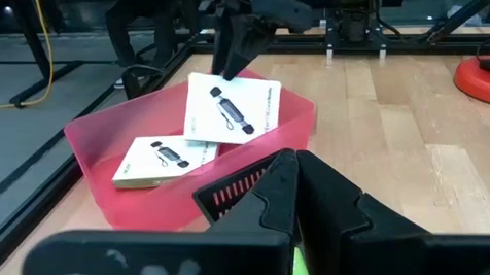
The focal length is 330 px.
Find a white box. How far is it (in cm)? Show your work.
Position in the image: (233, 106)
Endpoints: (187, 105), (278, 114)
Span in pixels = √((278 - 187)² + (114 - 105)²) = 91 px
Actual span ≈ 11.7 cm
Distance = focal length · actual span / span in pixels = 330 · 11.7 / 91 = 42.4 cm
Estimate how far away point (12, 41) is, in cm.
375.0
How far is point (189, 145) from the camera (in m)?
0.434
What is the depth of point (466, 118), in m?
0.480
